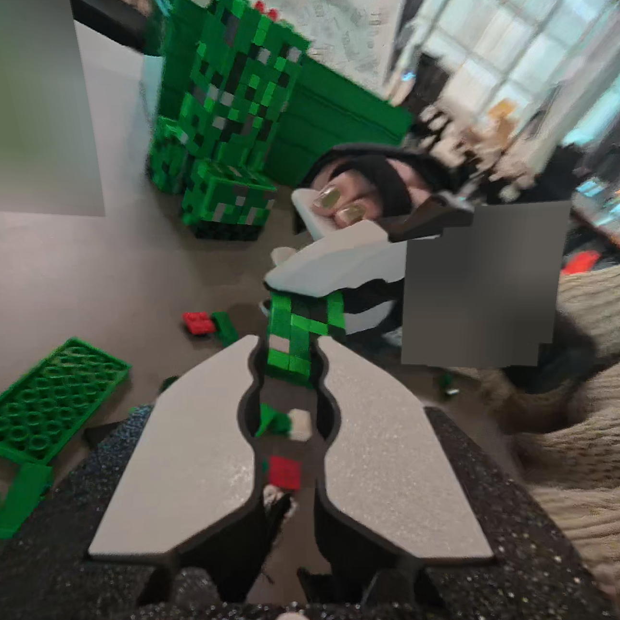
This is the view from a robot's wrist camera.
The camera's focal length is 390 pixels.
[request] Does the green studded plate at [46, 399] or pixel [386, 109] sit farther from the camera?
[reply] Pixel [386, 109]
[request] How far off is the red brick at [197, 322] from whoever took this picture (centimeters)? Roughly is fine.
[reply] Around 23 cm
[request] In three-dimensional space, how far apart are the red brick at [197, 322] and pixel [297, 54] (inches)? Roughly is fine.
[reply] Around 8 in
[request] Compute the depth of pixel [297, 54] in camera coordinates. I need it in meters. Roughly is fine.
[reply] Around 0.31 m
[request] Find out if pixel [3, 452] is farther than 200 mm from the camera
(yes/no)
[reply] No
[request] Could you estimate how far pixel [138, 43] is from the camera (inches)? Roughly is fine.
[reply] Around 70 in
